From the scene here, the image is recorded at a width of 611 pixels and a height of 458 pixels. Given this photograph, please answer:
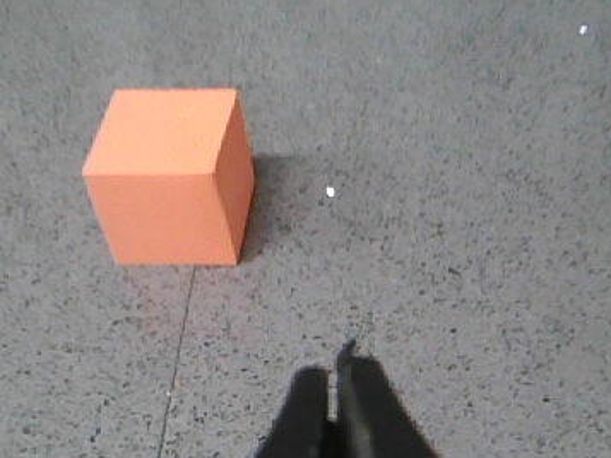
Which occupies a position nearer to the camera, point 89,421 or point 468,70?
point 89,421

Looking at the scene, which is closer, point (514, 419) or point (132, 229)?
point (514, 419)

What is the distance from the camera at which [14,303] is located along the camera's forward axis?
404 mm

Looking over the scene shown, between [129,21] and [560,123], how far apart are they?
290 mm

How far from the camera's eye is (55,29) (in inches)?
22.12

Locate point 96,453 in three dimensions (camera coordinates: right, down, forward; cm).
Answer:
(-8.4, 9.0, 34.6)

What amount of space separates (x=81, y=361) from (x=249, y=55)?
0.232 metres

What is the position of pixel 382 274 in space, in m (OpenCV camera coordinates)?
(0.036, 0.021, 0.397)

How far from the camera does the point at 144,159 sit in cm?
37.4

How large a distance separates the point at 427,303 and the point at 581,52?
21.4 centimetres

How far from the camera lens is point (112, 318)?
393 millimetres

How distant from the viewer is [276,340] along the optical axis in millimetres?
377

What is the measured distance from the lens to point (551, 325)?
1.214 ft

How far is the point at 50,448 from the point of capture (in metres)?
0.350

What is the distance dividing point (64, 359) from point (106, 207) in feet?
0.229

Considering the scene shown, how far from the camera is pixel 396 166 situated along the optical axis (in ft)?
1.464

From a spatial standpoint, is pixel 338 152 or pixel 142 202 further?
pixel 338 152

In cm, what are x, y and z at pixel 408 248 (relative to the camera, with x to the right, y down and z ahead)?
(5.0, 0.9, 40.7)

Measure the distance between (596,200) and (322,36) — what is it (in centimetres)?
20.8

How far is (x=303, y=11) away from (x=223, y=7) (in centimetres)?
5.6

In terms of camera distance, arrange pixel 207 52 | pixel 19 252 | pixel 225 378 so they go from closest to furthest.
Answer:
pixel 225 378 → pixel 19 252 → pixel 207 52

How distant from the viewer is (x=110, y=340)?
1.260 ft

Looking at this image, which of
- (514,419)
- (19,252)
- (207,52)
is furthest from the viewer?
(207,52)
